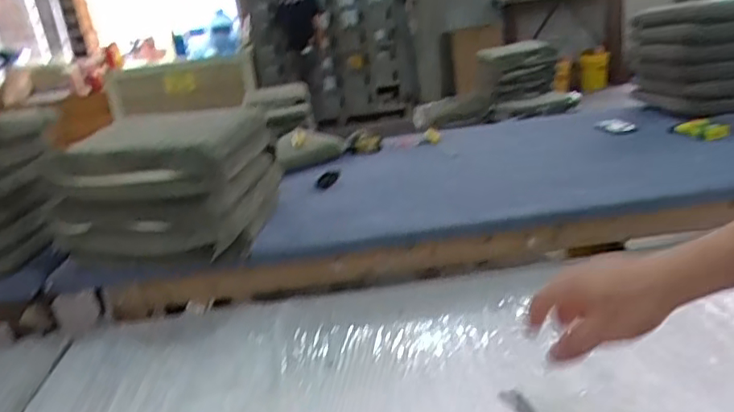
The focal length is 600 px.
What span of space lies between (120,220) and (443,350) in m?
0.81

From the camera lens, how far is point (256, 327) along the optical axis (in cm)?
138.0

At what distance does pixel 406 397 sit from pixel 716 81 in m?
1.51

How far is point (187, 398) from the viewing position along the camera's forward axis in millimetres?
1128

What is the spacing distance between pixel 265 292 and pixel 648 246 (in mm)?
1016

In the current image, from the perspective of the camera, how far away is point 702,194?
5.042 feet

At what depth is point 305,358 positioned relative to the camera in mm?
1225

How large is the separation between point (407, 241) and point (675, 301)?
0.97 metres

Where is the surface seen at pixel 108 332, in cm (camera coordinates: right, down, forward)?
(-63.1, 30.9, 145.0)

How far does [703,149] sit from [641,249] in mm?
463

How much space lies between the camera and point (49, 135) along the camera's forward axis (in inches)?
61.58

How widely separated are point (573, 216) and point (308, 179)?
86.8cm

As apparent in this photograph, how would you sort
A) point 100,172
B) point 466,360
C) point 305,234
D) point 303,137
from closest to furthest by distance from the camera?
point 466,360 < point 100,172 < point 305,234 < point 303,137

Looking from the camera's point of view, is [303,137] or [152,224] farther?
[303,137]

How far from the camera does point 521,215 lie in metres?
1.47

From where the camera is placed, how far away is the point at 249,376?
3.874ft

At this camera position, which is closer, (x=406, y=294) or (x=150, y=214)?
(x=150, y=214)

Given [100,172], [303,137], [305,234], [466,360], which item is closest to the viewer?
[466,360]

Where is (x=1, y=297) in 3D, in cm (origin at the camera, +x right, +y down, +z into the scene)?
(-91.9, 22.9, 149.4)

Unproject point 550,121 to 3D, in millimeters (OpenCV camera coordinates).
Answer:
(737, -342, 2394)

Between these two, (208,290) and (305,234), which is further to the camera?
(305,234)

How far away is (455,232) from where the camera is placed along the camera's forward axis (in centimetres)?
151.1

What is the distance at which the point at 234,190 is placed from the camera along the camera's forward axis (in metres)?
1.42
